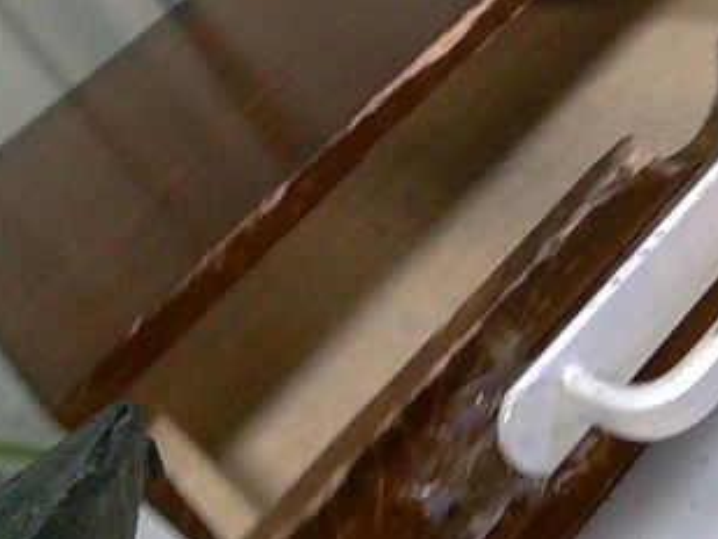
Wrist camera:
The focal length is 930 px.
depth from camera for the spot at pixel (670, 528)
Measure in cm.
36.3 centimeters.
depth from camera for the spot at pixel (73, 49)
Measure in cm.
55.9 centimeters.
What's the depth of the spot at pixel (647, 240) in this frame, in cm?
23.1 centimeters.
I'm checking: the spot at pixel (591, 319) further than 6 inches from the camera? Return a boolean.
True
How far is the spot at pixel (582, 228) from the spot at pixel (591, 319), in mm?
22 millimeters.
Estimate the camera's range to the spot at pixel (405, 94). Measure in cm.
28.6 centimeters.
